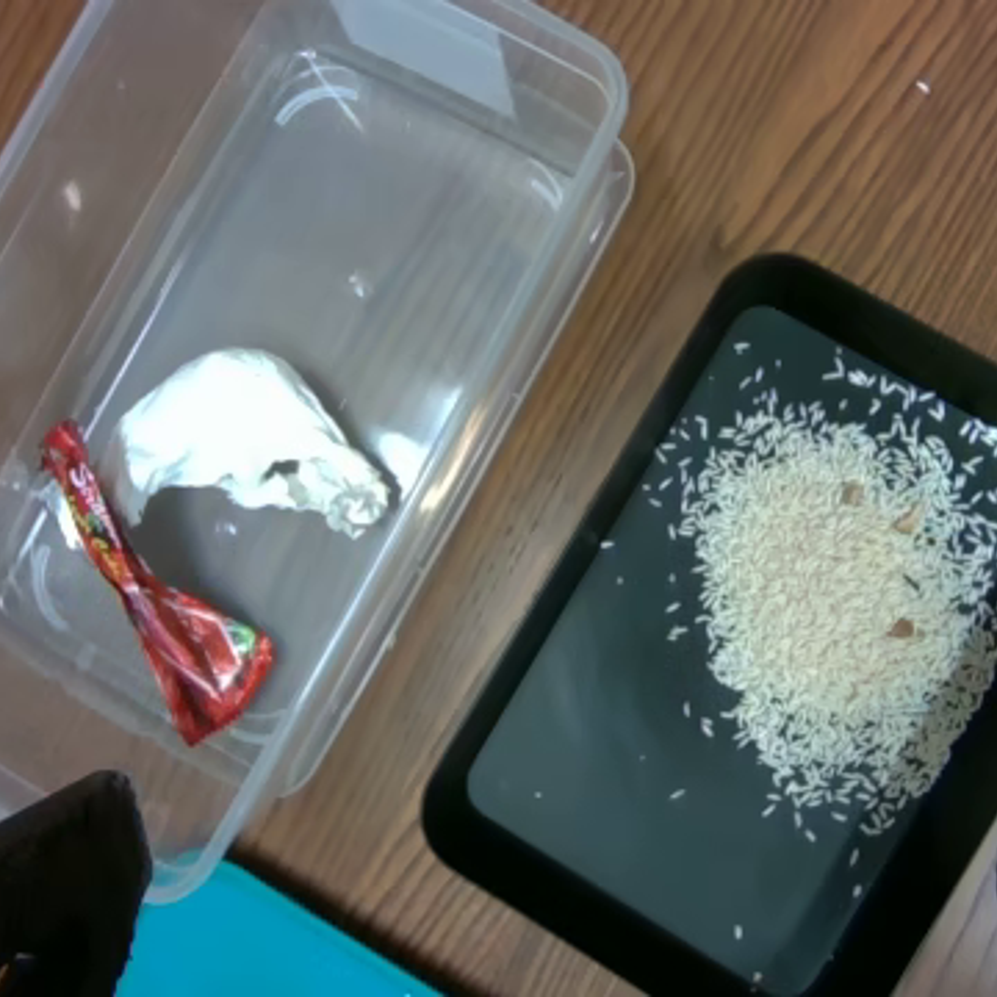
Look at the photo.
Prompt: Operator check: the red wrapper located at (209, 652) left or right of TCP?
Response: Left.

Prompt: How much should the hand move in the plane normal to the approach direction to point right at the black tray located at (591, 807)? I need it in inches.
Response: 0.3 inches to the right and 8.1 inches down.

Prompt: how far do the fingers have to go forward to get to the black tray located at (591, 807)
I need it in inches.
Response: About 8.6 inches.

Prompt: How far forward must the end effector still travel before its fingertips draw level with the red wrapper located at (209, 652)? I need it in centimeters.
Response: About 23.9 centimeters.

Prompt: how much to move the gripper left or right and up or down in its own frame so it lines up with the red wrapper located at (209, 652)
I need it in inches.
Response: 6.0 inches to the left and 5.6 inches down.

